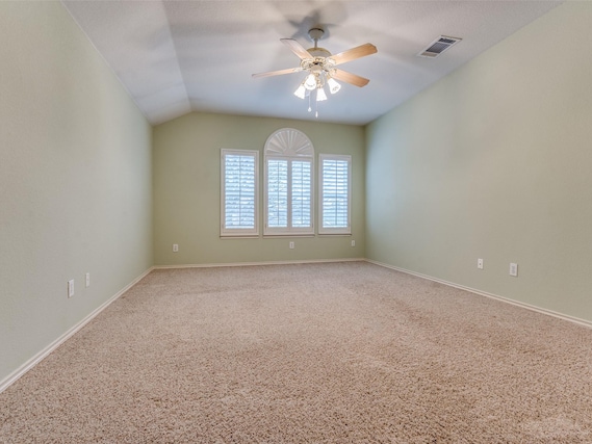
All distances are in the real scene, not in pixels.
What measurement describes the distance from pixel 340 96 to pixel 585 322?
12.2ft

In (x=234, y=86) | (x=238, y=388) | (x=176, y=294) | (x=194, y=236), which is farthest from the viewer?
(x=194, y=236)

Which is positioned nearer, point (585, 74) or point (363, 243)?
point (585, 74)

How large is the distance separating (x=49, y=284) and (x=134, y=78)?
8.14 feet

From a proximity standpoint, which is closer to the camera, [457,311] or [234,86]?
[457,311]

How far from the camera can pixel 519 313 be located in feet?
8.54

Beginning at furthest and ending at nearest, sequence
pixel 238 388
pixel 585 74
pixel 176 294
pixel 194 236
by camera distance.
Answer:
pixel 194 236 > pixel 176 294 > pixel 585 74 > pixel 238 388

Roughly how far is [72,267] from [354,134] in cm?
491

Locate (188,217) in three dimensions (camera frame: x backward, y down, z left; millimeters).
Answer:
(-5182, -72, 1804)

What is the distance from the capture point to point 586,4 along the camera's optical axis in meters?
2.27

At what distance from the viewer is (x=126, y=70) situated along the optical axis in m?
3.24

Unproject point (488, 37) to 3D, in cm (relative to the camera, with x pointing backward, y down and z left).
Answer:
(-291, -182, -190)

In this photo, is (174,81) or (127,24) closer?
(127,24)

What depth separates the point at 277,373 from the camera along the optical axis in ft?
5.41

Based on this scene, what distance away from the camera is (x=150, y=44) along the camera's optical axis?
288cm

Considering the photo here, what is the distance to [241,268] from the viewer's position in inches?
197

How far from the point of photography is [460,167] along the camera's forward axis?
3.55 metres

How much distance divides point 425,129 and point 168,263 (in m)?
4.50

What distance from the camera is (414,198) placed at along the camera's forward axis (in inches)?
173

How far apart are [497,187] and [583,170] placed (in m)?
0.76

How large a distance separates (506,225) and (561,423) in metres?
2.20

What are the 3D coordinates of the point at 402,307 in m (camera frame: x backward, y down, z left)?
(-2.84, 0.81, -1.01)

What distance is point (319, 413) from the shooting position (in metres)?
1.31
